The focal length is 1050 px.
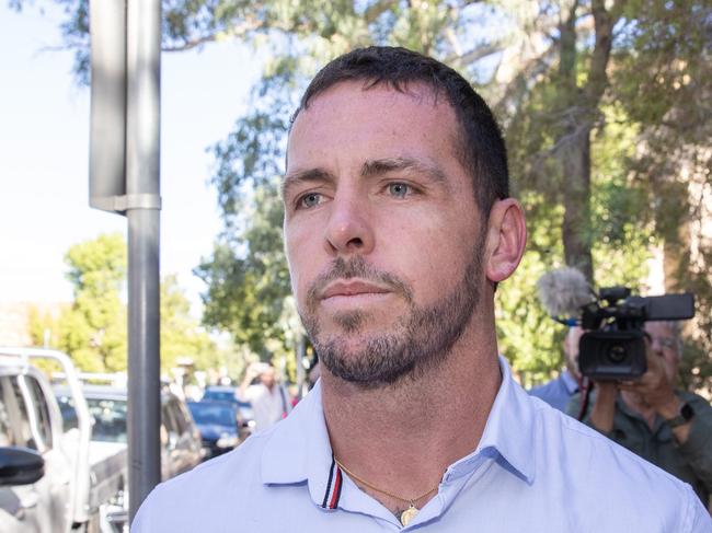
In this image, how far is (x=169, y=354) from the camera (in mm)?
67688

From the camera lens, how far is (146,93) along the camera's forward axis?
3.27 m

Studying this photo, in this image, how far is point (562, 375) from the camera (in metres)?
5.95

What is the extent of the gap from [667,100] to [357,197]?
535 cm

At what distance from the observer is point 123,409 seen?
993 cm

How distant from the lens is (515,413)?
2100 millimetres

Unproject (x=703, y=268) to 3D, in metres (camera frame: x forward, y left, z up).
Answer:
(7.64, -2.53, -0.02)

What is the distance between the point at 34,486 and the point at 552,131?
5641 millimetres

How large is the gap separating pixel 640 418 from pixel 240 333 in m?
30.3

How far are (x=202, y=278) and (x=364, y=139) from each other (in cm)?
2109

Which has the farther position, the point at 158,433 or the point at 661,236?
the point at 661,236

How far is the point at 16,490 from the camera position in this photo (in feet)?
18.1

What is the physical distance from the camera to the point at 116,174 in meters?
3.32

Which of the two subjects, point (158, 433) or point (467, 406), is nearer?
point (467, 406)

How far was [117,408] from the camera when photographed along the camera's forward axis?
32.5 ft

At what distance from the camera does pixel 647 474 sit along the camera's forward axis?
2002mm

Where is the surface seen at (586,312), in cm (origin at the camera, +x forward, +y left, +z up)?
(450, -99, -20)

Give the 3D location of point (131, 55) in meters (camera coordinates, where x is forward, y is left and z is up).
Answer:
(3.31, 0.71, 0.67)

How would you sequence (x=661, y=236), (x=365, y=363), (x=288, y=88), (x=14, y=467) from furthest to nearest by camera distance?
(x=288, y=88), (x=661, y=236), (x=14, y=467), (x=365, y=363)

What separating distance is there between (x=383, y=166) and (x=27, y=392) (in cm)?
522

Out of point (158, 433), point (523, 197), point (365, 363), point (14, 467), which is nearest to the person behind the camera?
point (365, 363)

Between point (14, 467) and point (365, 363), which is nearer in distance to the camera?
point (365, 363)

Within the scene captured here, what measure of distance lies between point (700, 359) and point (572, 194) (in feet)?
7.35
